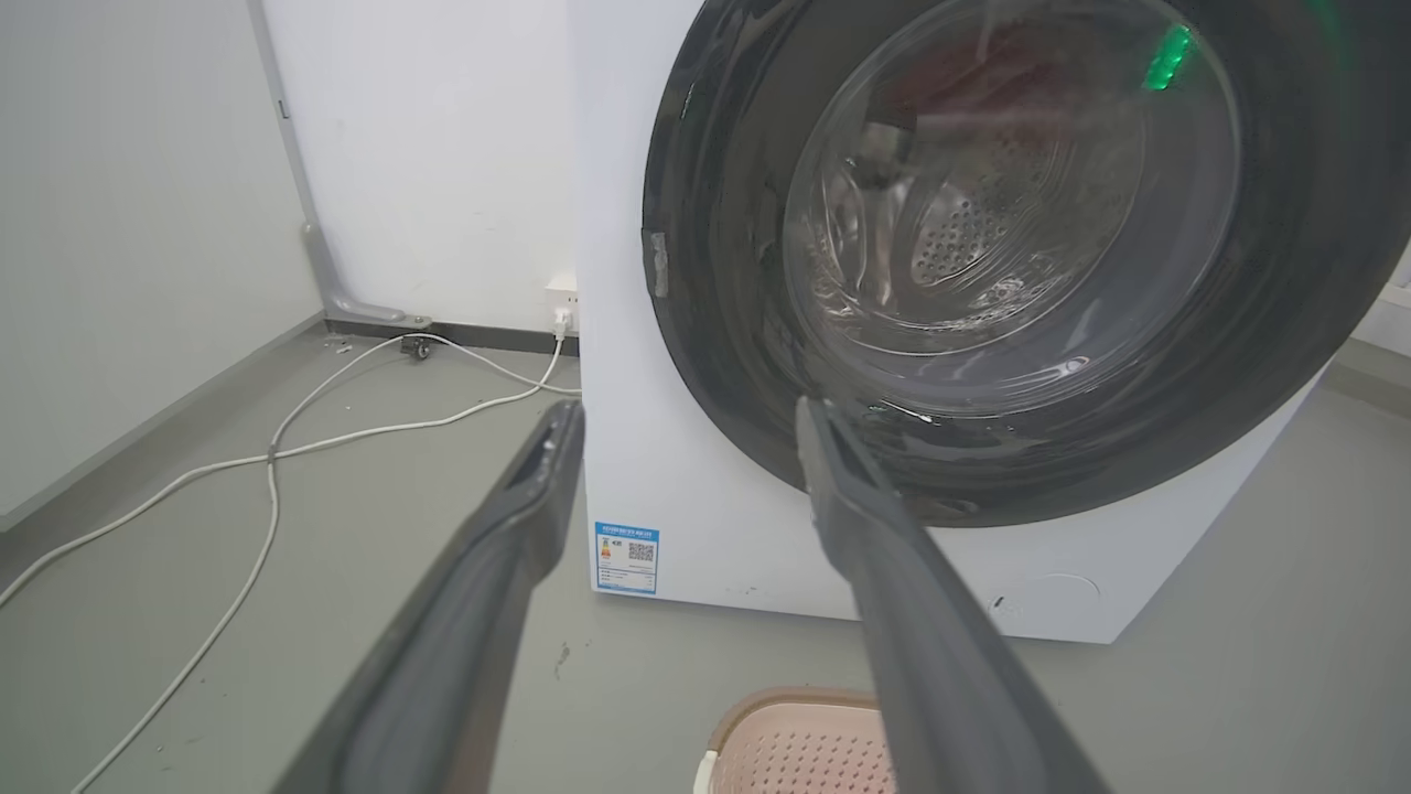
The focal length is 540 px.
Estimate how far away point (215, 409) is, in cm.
98.8
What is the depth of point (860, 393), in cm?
47.1
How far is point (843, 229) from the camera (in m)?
0.449
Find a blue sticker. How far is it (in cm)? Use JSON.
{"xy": [626, 556], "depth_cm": 62.3}
